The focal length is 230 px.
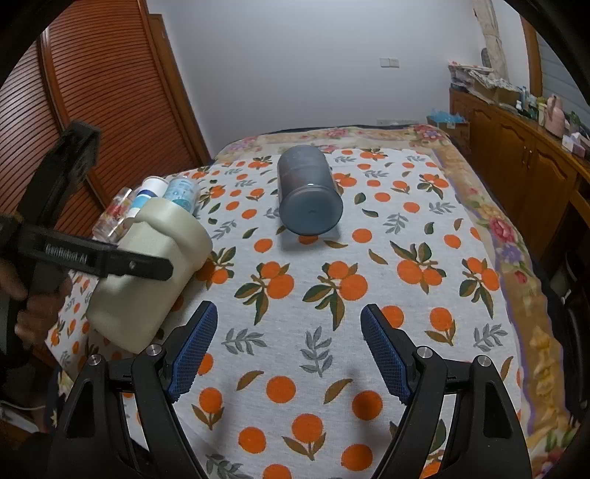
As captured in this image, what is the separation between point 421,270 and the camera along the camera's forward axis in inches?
7.11

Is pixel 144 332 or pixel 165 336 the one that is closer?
pixel 144 332

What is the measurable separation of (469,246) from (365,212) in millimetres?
128

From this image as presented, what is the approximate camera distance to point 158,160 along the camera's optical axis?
101.7 cm

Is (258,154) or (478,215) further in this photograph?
(258,154)

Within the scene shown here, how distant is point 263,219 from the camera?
0.916 ft

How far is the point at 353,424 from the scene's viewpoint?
0.109 meters

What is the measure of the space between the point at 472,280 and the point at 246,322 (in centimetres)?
20.9

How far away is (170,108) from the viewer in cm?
104.7

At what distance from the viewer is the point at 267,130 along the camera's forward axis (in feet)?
6.910

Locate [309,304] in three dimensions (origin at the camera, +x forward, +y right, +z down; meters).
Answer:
(0.184, 0.018, 0.050)

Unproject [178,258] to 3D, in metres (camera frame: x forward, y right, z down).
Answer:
(0.188, -0.099, 0.013)

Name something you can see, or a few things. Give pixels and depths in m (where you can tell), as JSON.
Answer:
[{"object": "blue-grey tumbler", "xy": [309, 199], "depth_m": 0.206}, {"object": "wooden dresser", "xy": [516, 155]}, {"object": "cup", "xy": [142, 307], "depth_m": 0.157}, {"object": "orange-print cloth", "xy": [368, 294], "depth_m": 0.178}]

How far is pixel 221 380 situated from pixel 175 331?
0.300 feet

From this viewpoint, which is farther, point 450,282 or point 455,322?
point 450,282

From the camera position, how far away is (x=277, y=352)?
0.159 meters

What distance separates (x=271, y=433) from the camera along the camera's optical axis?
0.114 m

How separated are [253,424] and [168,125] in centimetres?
141.6
